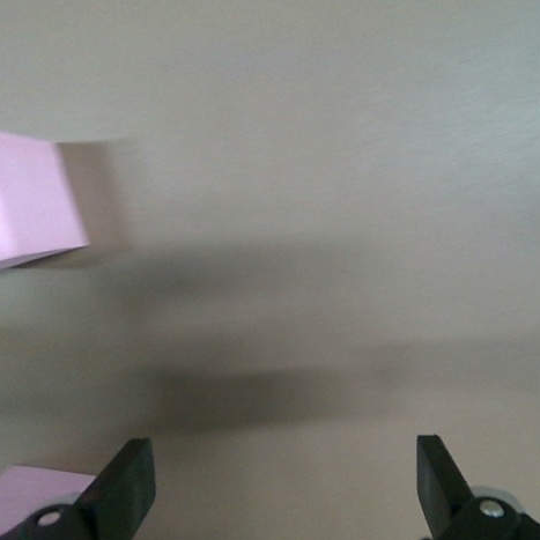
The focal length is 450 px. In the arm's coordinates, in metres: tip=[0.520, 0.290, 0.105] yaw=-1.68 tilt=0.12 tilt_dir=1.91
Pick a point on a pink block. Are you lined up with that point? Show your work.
Pink block: at (10, 214)
Where the gripper would land: (315, 349)
Gap right in the picture ≈ -0.145 m
Gap up in the picture ≈ 0.083 m
Picture right, in the arm's axes = (cos(yaw), sin(yaw)) = (cos(-1.68), sin(-1.68)) = (-0.109, -0.994)
Picture up, in the arm's axes = (-sin(yaw), cos(yaw)) = (0.994, -0.109)
Move = gap right · picture right + gap up · picture up = -0.145 · (-0.109, -0.994) + 0.083 · (0.994, -0.109) = (0.098, 0.135) m
New position = tip + move = (0.520, 0.290) + (0.098, 0.135) = (0.618, 0.425) m
Length of the move = √(0.098² + 0.135²) = 0.167 m
Lined up (within 0.02 m)? 0.167 ≥ 0.02, so no
